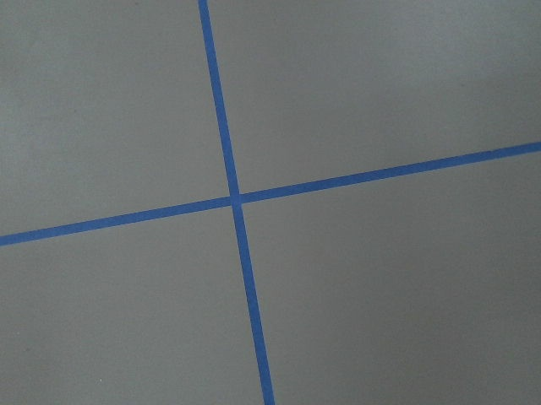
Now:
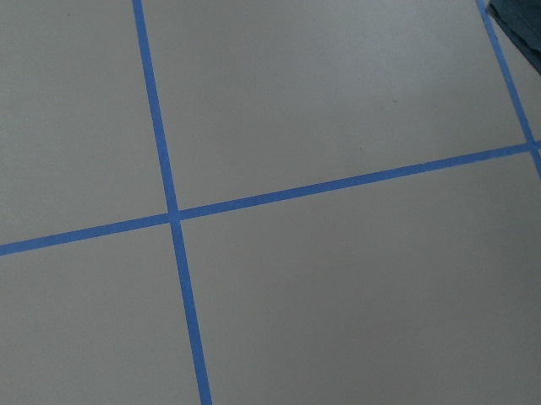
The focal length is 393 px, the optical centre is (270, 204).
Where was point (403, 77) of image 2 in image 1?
[472, 59]
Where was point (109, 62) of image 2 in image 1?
[175, 49]
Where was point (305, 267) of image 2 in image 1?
[364, 253]
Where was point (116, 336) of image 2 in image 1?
[181, 311]
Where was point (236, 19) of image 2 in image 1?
[298, 3]
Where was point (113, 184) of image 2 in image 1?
[179, 167]
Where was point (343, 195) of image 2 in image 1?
[405, 182]
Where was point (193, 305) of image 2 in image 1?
[253, 286]
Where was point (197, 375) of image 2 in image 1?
[256, 352]
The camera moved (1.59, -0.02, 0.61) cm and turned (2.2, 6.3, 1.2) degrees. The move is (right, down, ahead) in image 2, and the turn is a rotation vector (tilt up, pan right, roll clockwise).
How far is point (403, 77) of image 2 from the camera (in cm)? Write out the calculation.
Match in image 1: (472, 59)
Lens distortion: small
Without the rotation = (472, 59) rotated by (-2.2, -6.3, -1.2) degrees = (415, 79)
Parallax in x = 415 - 403 = 12 px
Pixels from centre = 415 - 270 = 145 px
Depth = (focal length * move right - pixels from centre * move ahead) / parallax = (393 * 1.59 - 145 * 0.61) / 12 = (624.87 - 88.45) / 12 = 536.42 / 12 = 44.7 cm
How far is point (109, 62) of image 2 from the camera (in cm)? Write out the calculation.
Match in image 1: (175, 49)
Lens distortion: small
Without the rotation = (175, 49) rotated by (-2.2, -6.3, -1.2) degrees = (126, 64)
Parallax in x = 126 - 109 = 17 px
Pixels from centre = 126 - 270 = -144 px
Depth = (focal length * move right - pixels from centre * move ahead) / parallax = (393 * 1.59 - (-144) * 0.61) / 17 = (624.87 - (-87.84)) / 17 = 712.71 / 17 = 41.9 cm
